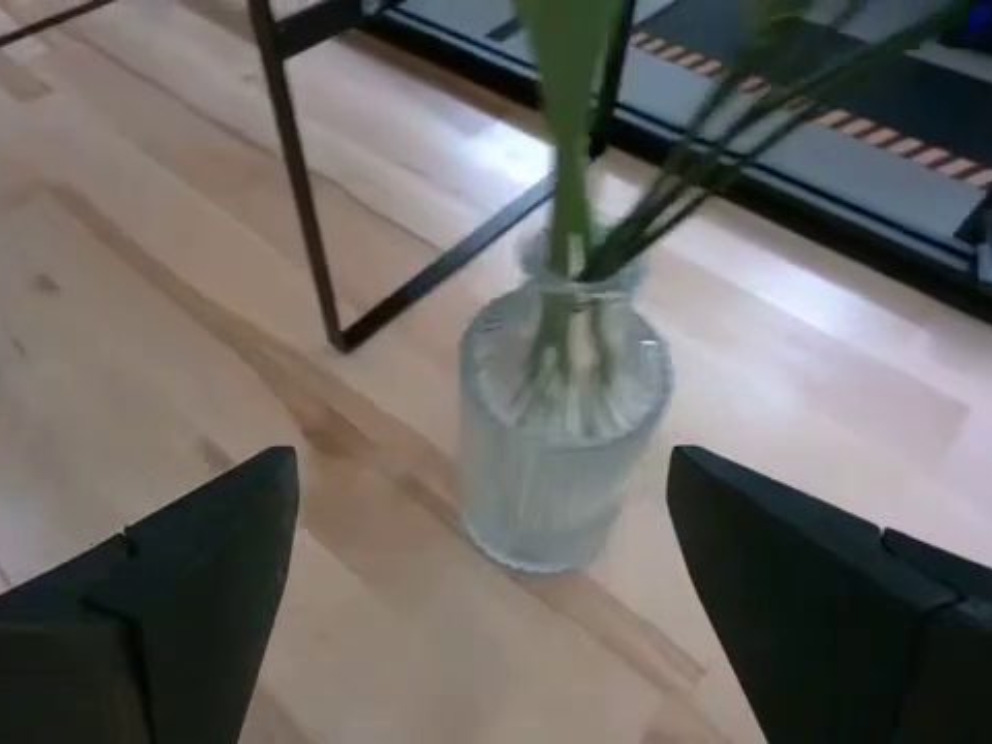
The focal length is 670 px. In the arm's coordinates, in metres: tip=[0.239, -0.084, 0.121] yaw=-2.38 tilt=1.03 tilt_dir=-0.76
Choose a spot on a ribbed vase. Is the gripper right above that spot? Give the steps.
Ribbed vase: pixel (561, 432)
Spot straight below the gripper: (502, 681)
Offset right in the image ≈ 0.019 m
Offset up in the image ≈ 0.041 m
Image right, in the arm's axes = (cos(yaw), sin(yaw)) = (cos(-2.38), sin(-2.38)) = (-0.724, -0.690)
Image up, in the arm's axes = (-sin(yaw), cos(yaw)) = (0.690, -0.724)
Move = offset right × image right + offset up × image up = 0.019 × (-0.724, -0.690) + 0.041 × (0.690, -0.724) = (0.015, -0.043) m
New position = tip + move = (0.239, -0.084) + (0.015, -0.043) = (0.254, -0.127) m
Length of the move = √(0.015² + (-0.043)²) = 0.046 m
Lined up (within 0.02 m)? 0.046 ≥ 0.02, so no
